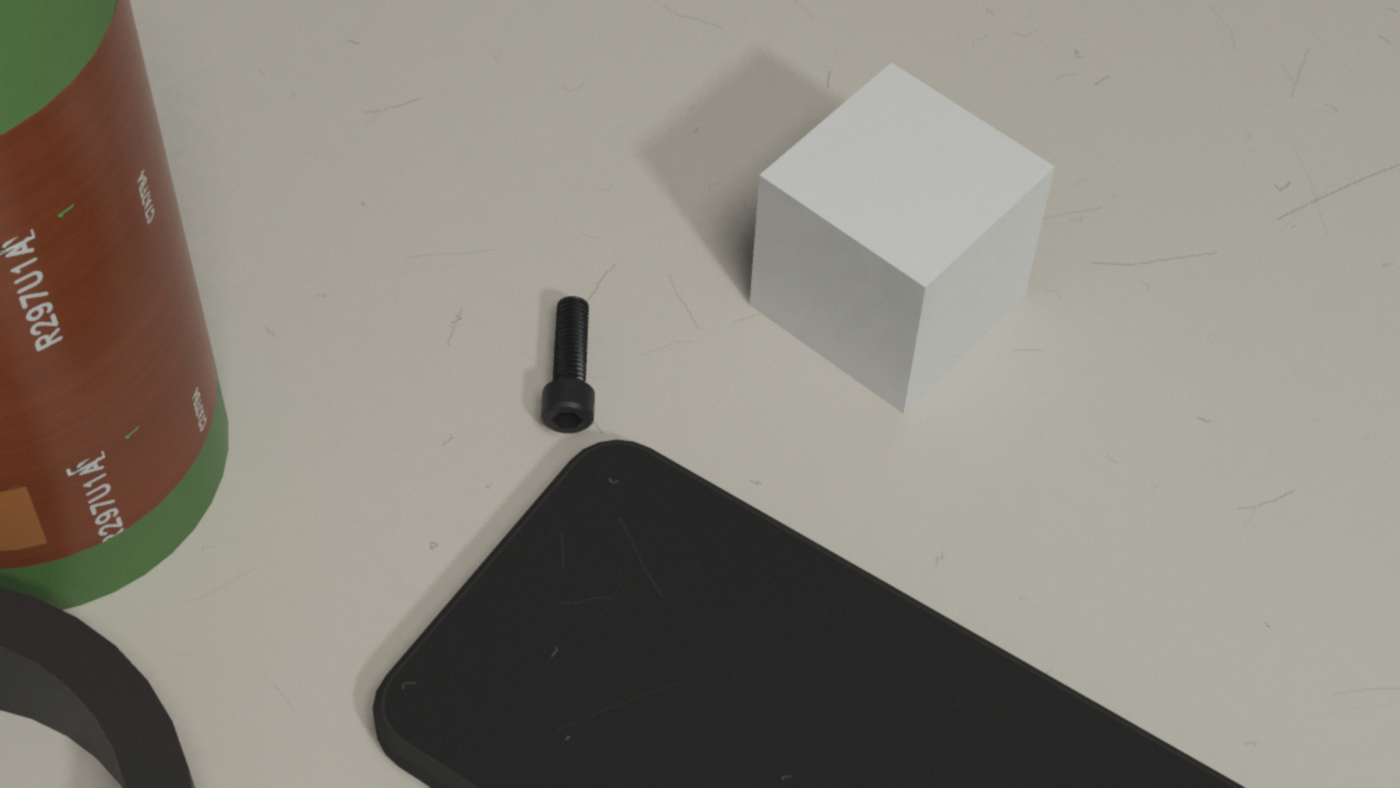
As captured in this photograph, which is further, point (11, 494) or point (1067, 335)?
point (1067, 335)

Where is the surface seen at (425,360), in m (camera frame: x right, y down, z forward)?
(-0.049, -0.006, 0.415)

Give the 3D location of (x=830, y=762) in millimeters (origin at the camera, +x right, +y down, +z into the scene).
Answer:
(20, 58, 362)

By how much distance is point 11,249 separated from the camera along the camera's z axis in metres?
0.31

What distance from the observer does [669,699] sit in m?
0.37

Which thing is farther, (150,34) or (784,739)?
(150,34)

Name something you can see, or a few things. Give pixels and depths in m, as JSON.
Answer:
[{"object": "cube", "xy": [897, 235], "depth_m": 0.389}]

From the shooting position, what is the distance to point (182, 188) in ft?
1.44

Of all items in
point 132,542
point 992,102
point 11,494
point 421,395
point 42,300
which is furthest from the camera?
point 992,102

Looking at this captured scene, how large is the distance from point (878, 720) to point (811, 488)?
0.05 metres

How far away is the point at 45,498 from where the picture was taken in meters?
0.36

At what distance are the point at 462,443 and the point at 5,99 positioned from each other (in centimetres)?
12.8

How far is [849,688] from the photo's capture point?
0.37 meters

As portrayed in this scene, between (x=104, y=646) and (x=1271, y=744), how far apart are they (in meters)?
0.18

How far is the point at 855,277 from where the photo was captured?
395 mm

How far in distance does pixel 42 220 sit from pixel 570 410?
0.11 metres

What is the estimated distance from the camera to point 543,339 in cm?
41.9

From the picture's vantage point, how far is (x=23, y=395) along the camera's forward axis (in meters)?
0.34
